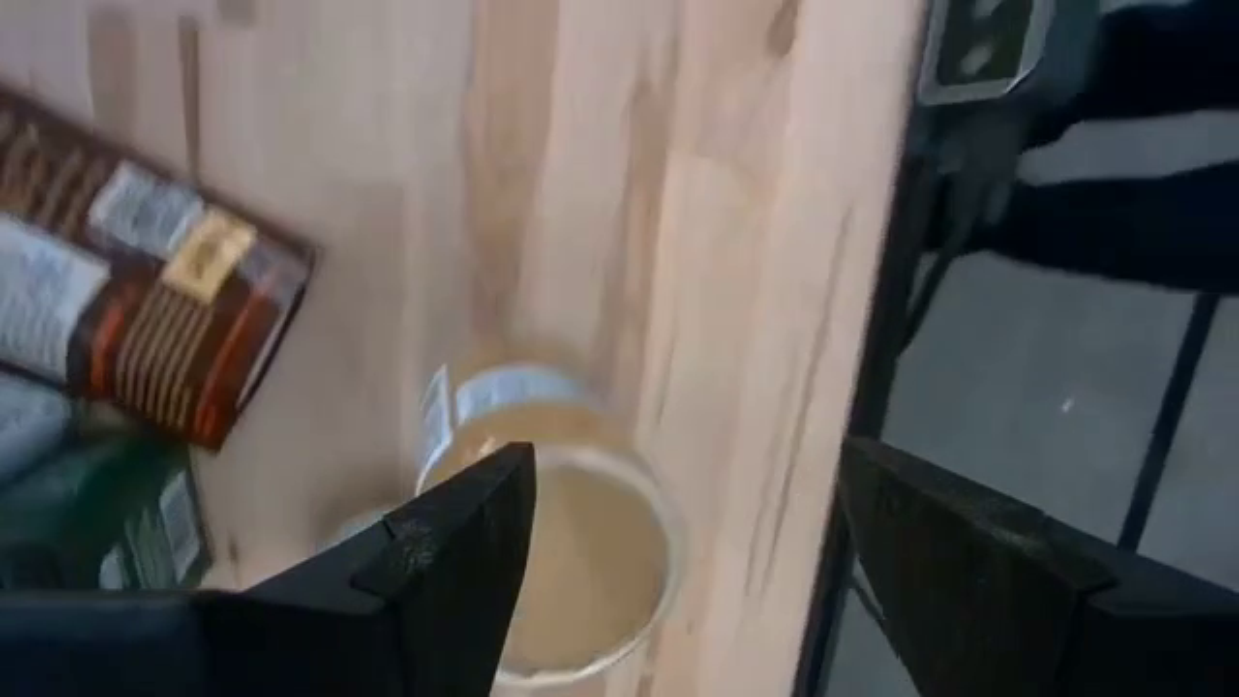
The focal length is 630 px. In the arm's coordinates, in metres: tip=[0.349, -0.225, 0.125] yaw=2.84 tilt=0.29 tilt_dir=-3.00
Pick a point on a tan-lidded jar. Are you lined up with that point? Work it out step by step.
Tan-lidded jar: at (558, 552)
Going straight down, the gripper lands at: (560, 329)
Gap right in the image: about -0.019 m
Gap up in the image: about -0.028 m
Image right, in the arm's axes = (cos(yaw), sin(yaw)) = (cos(2.84), sin(2.84)) = (-0.955, 0.297)
Image up, in the arm's axes = (-sin(yaw), cos(yaw)) = (-0.297, -0.955)
Move = gap right * image right + gap up * image up = -0.019 * (-0.955, 0.297) + (-0.028) * (-0.297, -0.955) = (0.026, 0.021) m
Target = tip + move = (0.349, -0.225) + (0.026, 0.021) = (0.375, -0.204) m
Length of the move = sqrt(0.026^2 + 0.021^2) = 0.033 m
Lined up (within 0.02 m)? 0.033 >= 0.02, so no
